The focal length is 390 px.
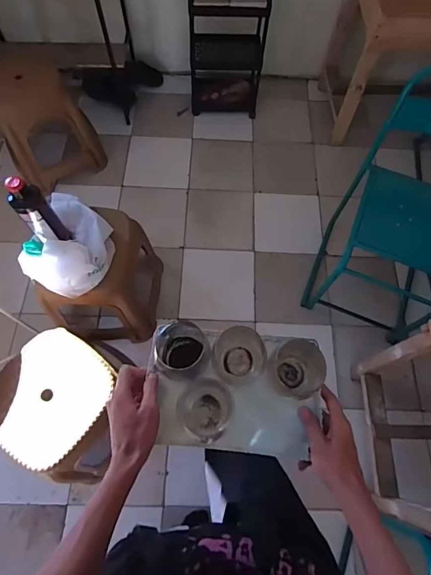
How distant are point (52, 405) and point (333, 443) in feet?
2.32

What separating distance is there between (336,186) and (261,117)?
0.50m

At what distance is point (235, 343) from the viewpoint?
0.66 metres

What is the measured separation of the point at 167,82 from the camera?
187.3cm

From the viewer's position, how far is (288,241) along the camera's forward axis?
1.63m

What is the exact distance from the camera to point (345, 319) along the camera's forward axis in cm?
151.1

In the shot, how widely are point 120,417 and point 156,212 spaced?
1600 mm

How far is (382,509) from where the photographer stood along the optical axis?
45.91 inches

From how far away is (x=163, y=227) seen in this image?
2095 mm

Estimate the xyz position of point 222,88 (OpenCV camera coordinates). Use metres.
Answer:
(0.036, -0.972, 1.786)

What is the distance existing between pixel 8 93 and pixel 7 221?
56.5 cm

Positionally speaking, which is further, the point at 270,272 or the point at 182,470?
the point at 270,272

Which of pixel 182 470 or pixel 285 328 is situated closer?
pixel 182 470

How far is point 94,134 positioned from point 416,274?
4.815ft

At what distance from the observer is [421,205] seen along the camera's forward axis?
1212 mm

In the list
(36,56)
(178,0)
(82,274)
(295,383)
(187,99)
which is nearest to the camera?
(295,383)

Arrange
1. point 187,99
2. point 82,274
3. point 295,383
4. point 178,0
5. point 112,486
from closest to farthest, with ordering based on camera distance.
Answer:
point 112,486, point 295,383, point 82,274, point 178,0, point 187,99

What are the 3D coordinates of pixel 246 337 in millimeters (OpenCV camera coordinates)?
(52, 77, 661)

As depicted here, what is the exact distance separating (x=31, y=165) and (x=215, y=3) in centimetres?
94.6

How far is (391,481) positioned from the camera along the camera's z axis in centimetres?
123.4

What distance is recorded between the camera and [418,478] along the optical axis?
54.77 inches

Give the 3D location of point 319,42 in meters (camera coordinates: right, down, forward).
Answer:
(0.504, -1.182, 1.725)
